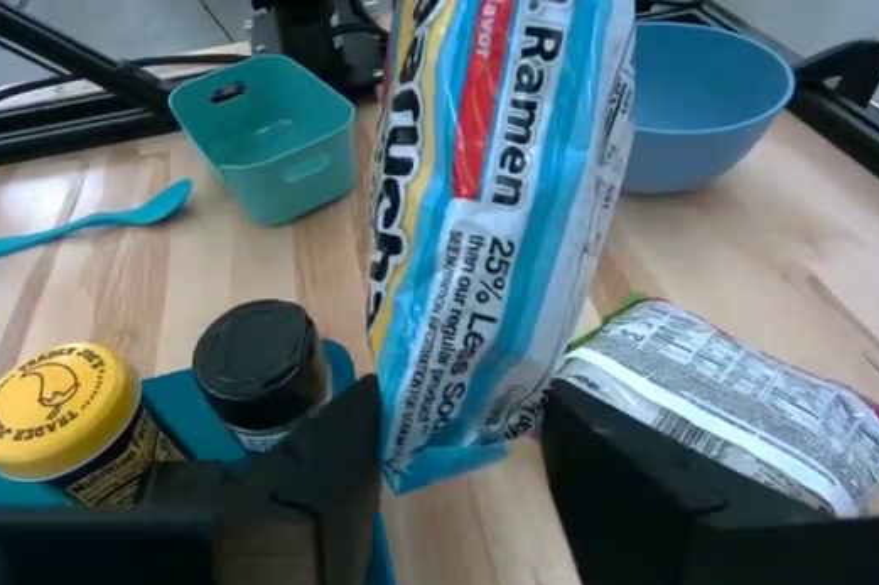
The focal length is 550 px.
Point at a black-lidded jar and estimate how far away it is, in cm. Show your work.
Position in the image: (260, 358)
Edge pixels: (211, 402), (318, 331)
Size in the image = √((318 − 211)² + (402 − 331)²) = 128 px
True size ≈ 4.2 cm
Distance from the camera = focal length × true size ÷ size in the image = 550 × 4.2 ÷ 128 = 18.0 cm
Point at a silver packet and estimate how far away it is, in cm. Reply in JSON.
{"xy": [734, 397], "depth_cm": 22.6}
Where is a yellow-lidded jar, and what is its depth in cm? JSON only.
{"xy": [51, 413], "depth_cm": 17.4}
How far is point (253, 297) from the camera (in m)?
0.358
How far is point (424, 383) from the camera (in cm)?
8.6
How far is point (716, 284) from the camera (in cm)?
32.6
